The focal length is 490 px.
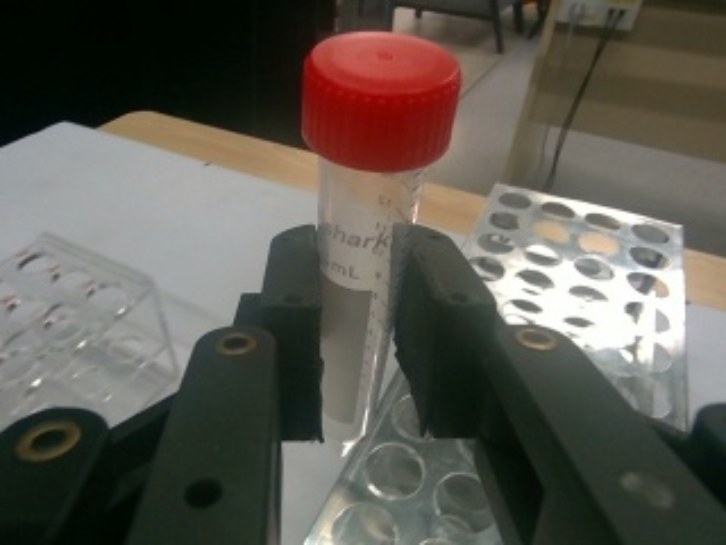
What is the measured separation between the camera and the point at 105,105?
103.0cm

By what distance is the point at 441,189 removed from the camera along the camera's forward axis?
0.484 metres

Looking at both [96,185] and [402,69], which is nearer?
[402,69]

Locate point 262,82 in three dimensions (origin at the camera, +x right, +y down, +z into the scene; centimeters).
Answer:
(-28.8, -53.7, 137.6)

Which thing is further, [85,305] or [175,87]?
[175,87]

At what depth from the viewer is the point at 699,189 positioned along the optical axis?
1921mm

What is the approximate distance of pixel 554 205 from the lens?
0.961 feet

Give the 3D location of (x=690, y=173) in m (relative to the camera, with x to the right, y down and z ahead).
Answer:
(1.265, -0.383, 2.014)

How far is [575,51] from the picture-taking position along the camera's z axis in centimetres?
132.0

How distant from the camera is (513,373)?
6.7cm

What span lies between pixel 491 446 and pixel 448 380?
0.012 metres

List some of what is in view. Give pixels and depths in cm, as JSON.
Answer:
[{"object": "red screw cap", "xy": [382, 110], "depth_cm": 5.8}]

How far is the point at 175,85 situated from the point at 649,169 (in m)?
1.796

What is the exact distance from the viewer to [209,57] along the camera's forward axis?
1240 millimetres

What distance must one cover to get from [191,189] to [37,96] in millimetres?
709

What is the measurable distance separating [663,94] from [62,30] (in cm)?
138.4

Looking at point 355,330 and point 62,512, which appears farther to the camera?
point 355,330

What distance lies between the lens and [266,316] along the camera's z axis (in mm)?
72
